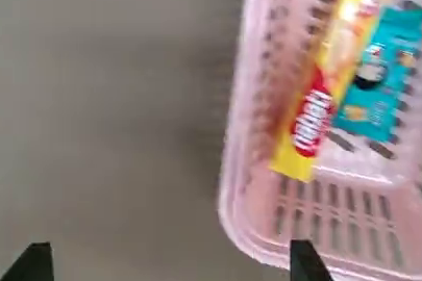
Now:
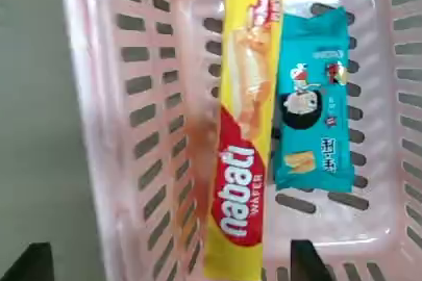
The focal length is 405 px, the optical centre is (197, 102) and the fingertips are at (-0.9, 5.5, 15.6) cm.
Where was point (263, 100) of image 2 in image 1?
[348, 67]
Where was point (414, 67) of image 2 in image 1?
out of view
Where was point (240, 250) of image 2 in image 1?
[300, 157]
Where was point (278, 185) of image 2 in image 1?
[331, 124]
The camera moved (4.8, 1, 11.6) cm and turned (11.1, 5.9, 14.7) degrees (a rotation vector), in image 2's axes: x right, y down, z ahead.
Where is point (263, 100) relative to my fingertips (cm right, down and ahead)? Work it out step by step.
Same point in image 1: (348, 67)
Lens distortion: small
Corrected for the turn = (348, 67) rotated by (-11.1, -5.9, -14.7) degrees = (298, 114)
Parallax in x = 298 - 263 = 35 px
Pixels from centre = 298 - 197 = 101 px
Depth = (focal length * move right - pixels from centre * move ahead) / parallax = (405 * 4.8 - 101 * 11.6) / 35 = (1944 - 1171.6) / 35 = 772.4 / 35 = 22.1 cm
Right of the camera = (x - centre x) * depth / focal length = (263 - 197) * 22.1 / 405 = 3.6 cm
Down from the camera = (y - centre y) * depth / focal length = (100 - 102) * 22.1 / 405 = -0.1 cm
From the fingertips = (right, down, depth) - fingertips = (3.6, -0.1, 22.1) - (-0.9, 5.5, 15.6) = (4.5, -5.6, 6.5) cm
Would closing now pinch that exact spot? no
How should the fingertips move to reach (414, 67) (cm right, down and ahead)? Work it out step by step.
Same point in image 1: out of view, so can't triangulate
Estimated depth ~ 25.6 cm
Right of the camera = (x - centre x) * depth / focal length = (414 - 197) * 25.6 / 405 = 13.7 cm
Down from the camera = (y - centre y) * depth / focal length = (67 - 102) * 25.6 / 405 = -2.2 cm
From the fingertips = (right, down, depth) - fingertips = (13.7, -2.2, 25.6) - (-0.9, 5.5, 15.6) = (14.6, -7.7, 10.0) cm
Would closing now pinch that exact spot? no
